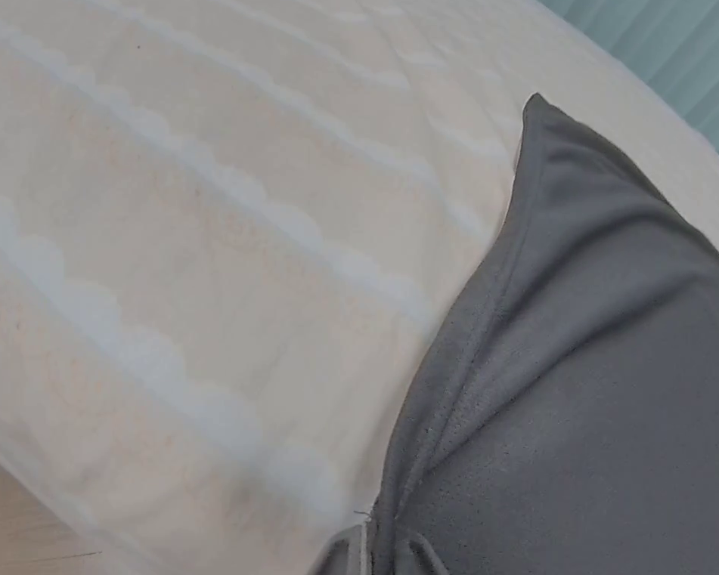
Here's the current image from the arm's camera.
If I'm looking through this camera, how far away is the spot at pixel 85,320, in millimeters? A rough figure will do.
Maybe 113 mm.
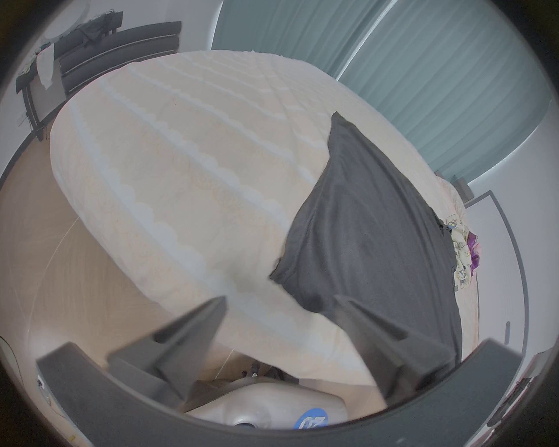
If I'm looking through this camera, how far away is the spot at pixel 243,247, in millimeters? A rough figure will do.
Maybe 118 mm.
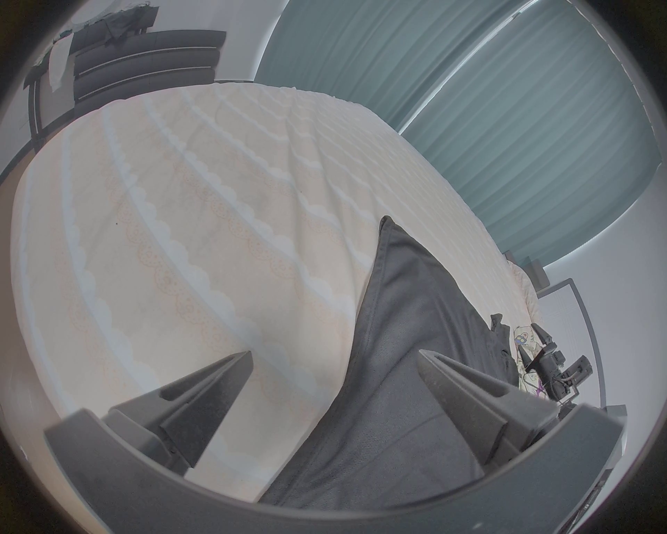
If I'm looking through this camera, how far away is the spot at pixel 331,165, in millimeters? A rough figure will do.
Maybe 293 mm.
